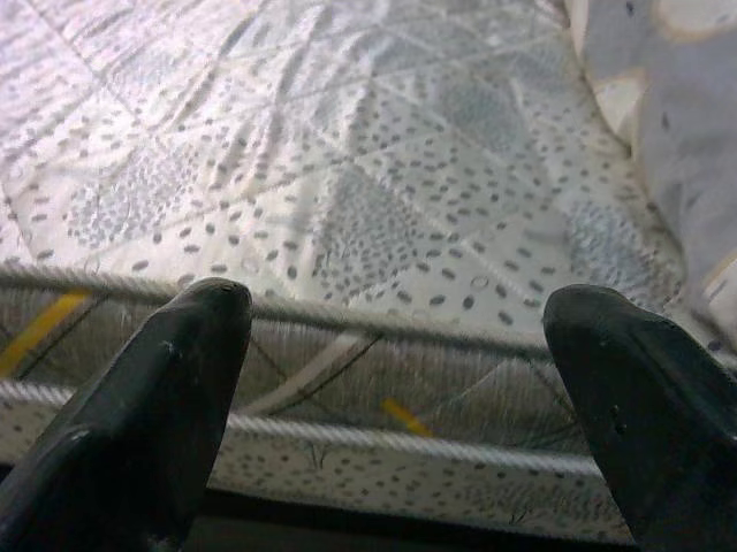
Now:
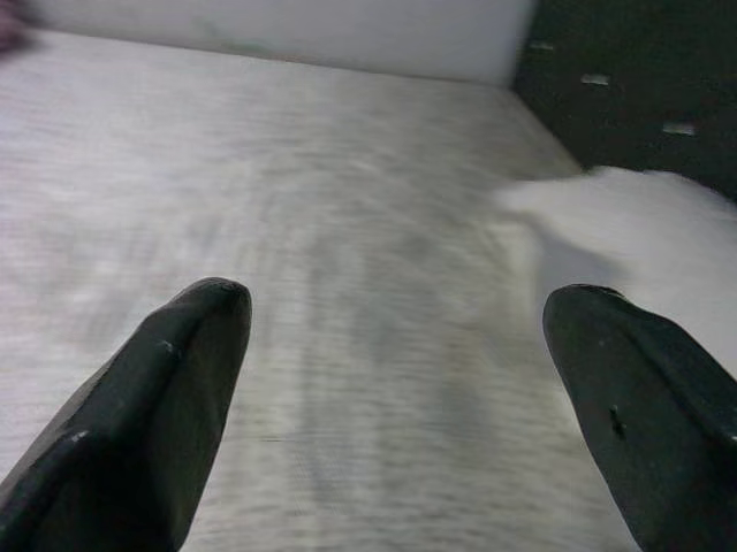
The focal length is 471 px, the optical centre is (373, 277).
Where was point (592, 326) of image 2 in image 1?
on the gripper
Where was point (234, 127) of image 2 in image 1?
out of view
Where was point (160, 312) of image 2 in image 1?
on the gripper
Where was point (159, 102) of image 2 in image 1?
out of view
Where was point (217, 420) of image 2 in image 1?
on the gripper
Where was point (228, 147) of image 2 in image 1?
out of view
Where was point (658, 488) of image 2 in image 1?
on the gripper
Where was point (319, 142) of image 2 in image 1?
out of view
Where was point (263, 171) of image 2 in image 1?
out of view
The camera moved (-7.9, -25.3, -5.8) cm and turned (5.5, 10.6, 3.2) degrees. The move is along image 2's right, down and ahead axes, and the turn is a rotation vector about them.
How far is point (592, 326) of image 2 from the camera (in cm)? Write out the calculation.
Match in image 1: it moves with the camera, so can't triangulate
Depth: about 8.6 cm
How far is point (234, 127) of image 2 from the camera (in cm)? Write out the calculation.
Match in image 1: out of view, so can't triangulate
Depth: about 90.6 cm
